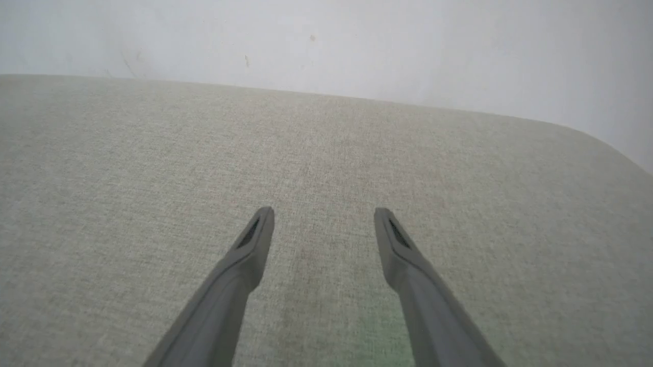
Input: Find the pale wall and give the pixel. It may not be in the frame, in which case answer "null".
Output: (327, 41)
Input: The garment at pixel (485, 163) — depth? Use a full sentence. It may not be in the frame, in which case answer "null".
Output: null
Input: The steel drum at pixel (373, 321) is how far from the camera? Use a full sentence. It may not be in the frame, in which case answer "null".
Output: null
